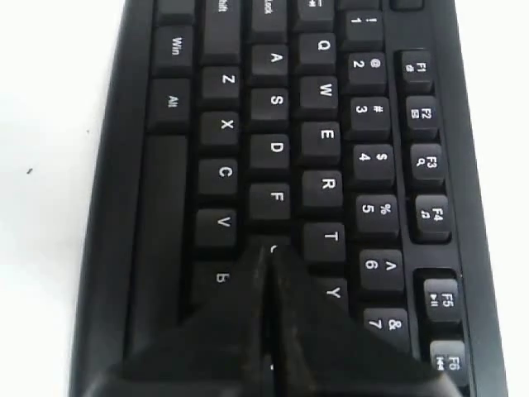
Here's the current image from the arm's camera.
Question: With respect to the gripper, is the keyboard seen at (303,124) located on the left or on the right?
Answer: Right

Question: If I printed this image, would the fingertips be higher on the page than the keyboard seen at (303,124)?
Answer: No

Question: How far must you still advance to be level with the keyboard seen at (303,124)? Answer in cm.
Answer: Approx. 5.2 centimetres

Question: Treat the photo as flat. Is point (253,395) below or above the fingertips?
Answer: Below

